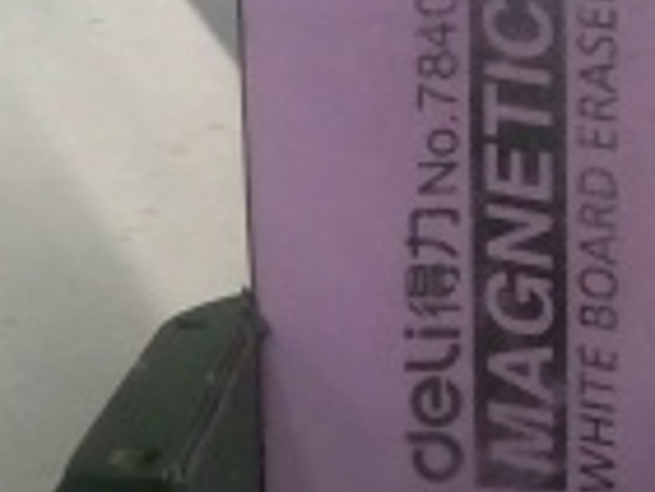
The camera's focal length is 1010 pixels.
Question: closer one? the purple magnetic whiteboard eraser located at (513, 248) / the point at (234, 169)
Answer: That would be the purple magnetic whiteboard eraser located at (513, 248).

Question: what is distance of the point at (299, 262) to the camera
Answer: Roughly 8.8 centimeters from the viewpoint.

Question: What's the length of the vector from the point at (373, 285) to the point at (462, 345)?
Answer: It comes to 0.9 centimeters.

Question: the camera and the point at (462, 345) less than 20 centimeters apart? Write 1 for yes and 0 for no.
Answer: 1

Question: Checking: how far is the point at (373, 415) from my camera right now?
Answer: It's 8.6 centimeters away.

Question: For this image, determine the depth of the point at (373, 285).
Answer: I'd say 8.6 centimeters.

